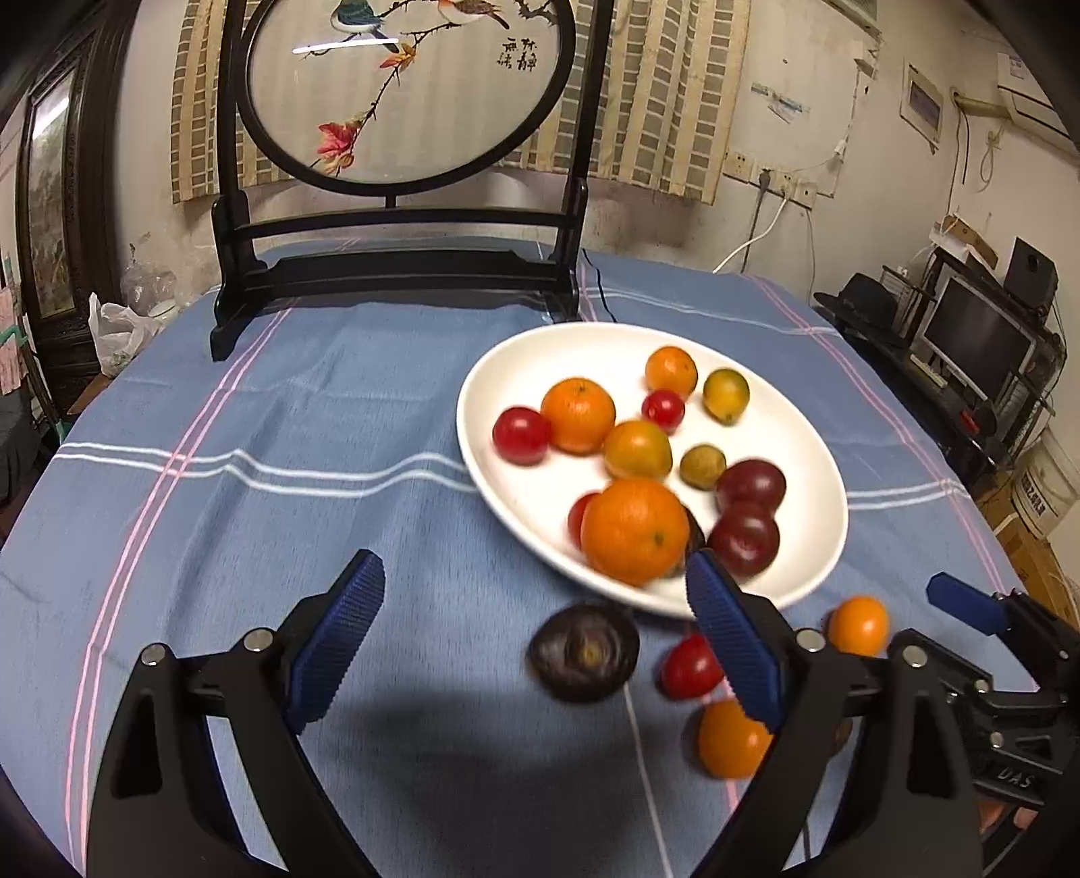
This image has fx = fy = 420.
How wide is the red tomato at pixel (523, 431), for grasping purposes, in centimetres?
approximately 3.1 centimetres
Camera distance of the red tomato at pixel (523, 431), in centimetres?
approximately 22.2 centimetres
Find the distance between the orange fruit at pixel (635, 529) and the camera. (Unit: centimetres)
approximately 14.6 centimetres
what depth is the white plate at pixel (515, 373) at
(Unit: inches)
approximately 11.1 inches
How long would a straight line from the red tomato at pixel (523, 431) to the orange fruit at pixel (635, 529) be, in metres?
approximately 0.095 metres
